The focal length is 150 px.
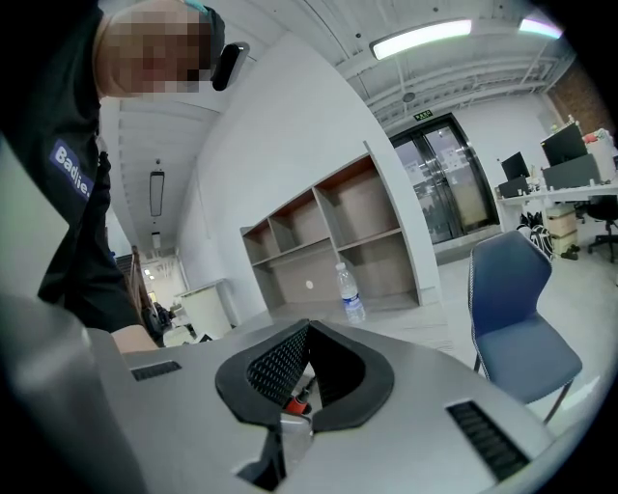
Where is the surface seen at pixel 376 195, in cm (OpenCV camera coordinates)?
(26.6, -21.5, 54.5)

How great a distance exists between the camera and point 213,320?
1.051 meters

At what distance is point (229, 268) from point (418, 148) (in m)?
3.785

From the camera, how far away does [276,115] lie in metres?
0.729

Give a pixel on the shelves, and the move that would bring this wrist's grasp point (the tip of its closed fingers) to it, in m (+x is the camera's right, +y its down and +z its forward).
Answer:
[338,236], offset (0.123, -0.100, 0.492)

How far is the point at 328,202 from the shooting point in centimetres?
62.5

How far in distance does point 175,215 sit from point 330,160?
365.7 cm

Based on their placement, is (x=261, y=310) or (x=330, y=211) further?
(x=261, y=310)

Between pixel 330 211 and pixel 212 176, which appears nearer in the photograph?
pixel 330 211

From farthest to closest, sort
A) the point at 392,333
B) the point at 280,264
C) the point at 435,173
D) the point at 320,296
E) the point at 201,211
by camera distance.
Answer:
1. the point at 435,173
2. the point at 201,211
3. the point at 280,264
4. the point at 320,296
5. the point at 392,333

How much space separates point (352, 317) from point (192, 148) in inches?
100.50

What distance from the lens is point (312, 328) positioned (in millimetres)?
98

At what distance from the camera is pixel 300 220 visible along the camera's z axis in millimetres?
786

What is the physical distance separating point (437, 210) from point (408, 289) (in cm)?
281.4

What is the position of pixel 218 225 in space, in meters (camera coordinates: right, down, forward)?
(-0.951, -0.239, 1.363)

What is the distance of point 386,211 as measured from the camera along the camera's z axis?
1.751 feet

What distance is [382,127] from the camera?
2.060 m

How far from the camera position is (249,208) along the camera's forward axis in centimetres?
101.5
